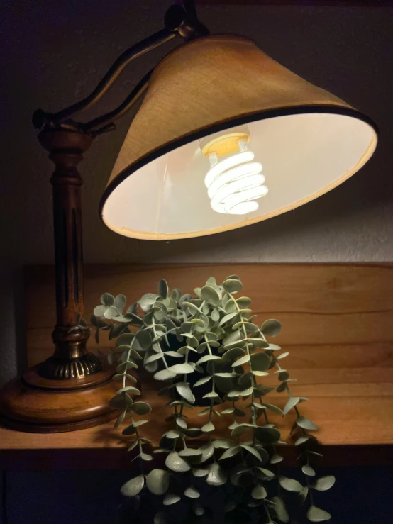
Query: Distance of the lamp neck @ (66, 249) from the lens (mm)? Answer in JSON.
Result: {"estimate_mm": 677}
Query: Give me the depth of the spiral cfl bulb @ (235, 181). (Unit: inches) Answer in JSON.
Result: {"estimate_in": 23.6}
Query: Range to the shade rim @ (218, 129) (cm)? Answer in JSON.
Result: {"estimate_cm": 46.3}
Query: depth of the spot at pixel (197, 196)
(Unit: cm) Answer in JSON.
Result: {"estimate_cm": 71.7}
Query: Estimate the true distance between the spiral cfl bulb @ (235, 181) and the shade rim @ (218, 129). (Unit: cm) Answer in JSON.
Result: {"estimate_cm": 14.1}
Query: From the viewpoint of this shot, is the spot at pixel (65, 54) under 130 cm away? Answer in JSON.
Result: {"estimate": true}
